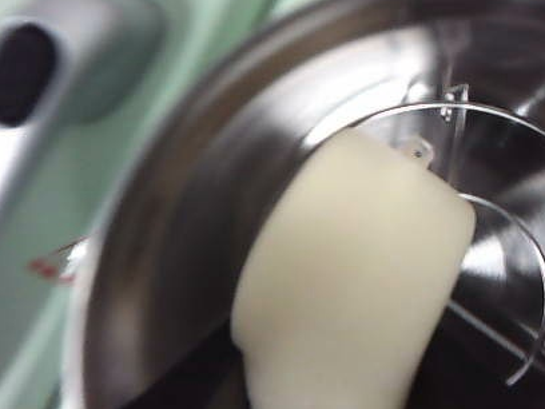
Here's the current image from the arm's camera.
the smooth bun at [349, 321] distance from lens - 3.6 inches.
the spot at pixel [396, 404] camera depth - 3.7 inches.
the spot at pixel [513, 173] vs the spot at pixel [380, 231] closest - The spot at pixel [380, 231].
